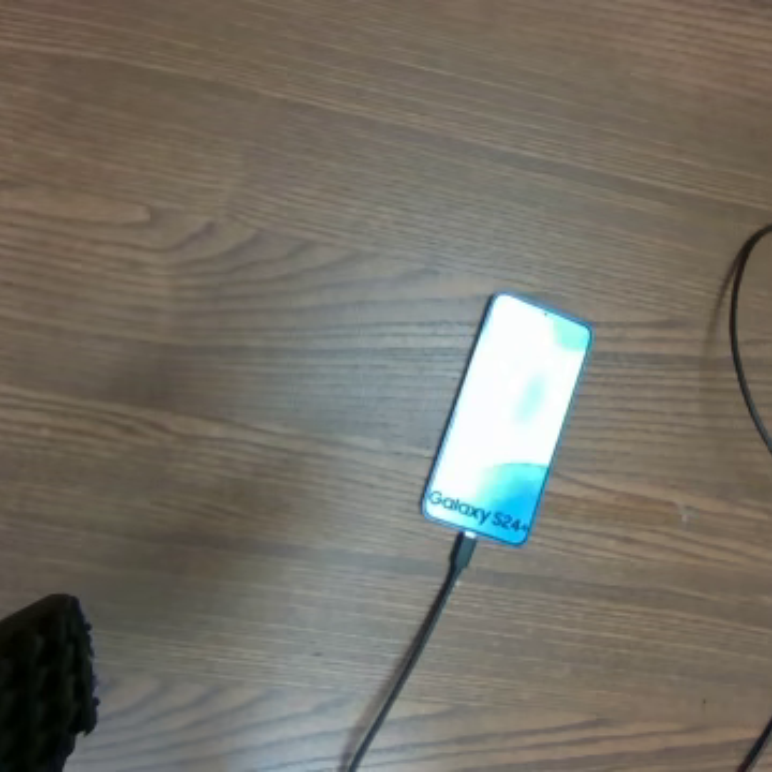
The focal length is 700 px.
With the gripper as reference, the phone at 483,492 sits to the right.
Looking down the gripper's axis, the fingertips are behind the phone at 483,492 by 31cm.
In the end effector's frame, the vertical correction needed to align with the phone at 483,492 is 19cm down.
